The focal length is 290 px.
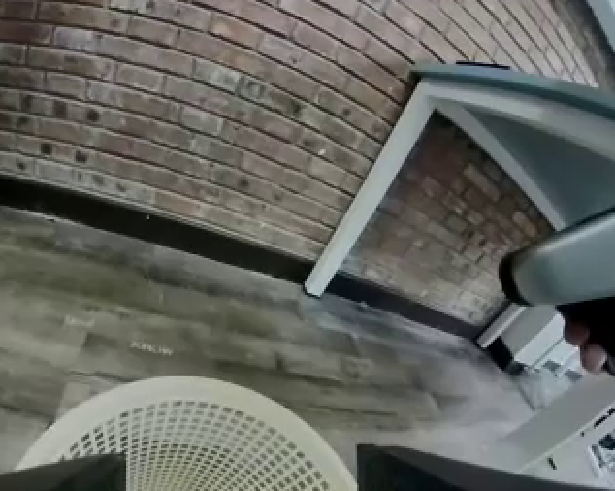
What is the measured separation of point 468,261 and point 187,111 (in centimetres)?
116.0

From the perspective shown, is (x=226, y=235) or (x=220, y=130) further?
(x=226, y=235)

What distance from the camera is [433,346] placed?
3.879 ft

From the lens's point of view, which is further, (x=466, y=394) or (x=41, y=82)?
(x=466, y=394)

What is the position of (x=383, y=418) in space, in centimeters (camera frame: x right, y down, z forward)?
(21.0, 42.7, 66.7)

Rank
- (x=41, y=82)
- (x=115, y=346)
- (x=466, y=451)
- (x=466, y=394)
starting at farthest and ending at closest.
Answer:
(x=466, y=394) → (x=466, y=451) → (x=41, y=82) → (x=115, y=346)

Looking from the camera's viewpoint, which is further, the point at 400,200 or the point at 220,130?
the point at 400,200

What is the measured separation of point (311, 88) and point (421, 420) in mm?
945

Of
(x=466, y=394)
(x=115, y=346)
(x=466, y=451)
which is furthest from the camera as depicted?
(x=466, y=394)

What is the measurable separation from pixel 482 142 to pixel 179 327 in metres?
1.018

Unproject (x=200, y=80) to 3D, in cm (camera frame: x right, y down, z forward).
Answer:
(-24.4, -42.0, 67.3)

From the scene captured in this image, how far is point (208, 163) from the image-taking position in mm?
776

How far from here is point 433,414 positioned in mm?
787

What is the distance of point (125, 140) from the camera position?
0.678 m

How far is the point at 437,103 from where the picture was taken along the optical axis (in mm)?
763

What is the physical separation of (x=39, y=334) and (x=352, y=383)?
2.424 ft

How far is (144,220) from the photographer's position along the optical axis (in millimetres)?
782

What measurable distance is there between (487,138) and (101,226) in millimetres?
1172

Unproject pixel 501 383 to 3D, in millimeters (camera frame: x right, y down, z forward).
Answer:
(987, 619, 1259)

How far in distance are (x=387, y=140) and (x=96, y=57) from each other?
0.802 metres

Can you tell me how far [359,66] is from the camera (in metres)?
0.762

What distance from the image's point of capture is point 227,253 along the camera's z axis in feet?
2.976

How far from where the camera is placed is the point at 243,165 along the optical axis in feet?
2.645
